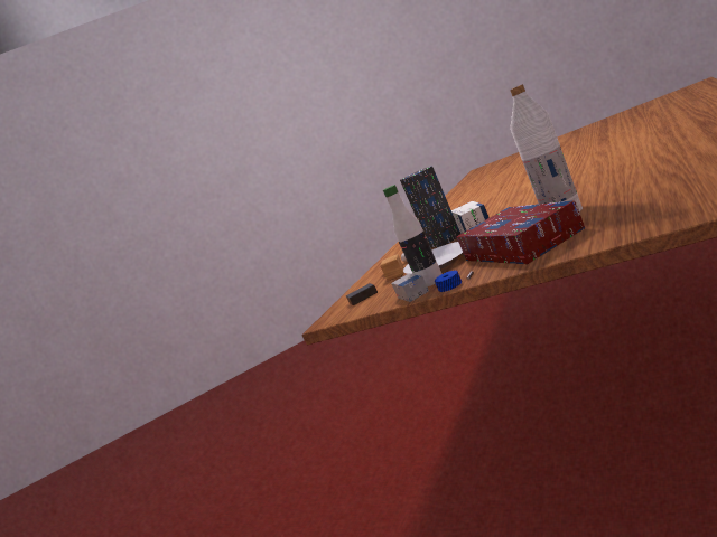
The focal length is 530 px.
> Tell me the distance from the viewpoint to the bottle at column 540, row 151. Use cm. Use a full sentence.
From the viewpoint of this photo, the bottle at column 540, row 151 is 114.1 cm away.
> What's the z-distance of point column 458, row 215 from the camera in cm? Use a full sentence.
Point column 458, row 215 sits 138.1 cm from the camera.
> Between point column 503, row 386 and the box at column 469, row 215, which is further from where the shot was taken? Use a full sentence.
Ranking the box at column 469, row 215 and point column 503, row 386 by depth, the farther comes out as point column 503, row 386.
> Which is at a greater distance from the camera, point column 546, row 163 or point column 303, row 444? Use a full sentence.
Looking at point column 546, row 163 and point column 303, row 444, the one further back is point column 303, row 444.
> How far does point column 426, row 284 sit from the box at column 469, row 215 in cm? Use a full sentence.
Point column 426, row 284 lies at a distance from the box at column 469, row 215 of about 32.7 cm.
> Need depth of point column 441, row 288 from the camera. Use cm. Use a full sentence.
From the look of it, point column 441, row 288 is 107.6 cm from the camera.
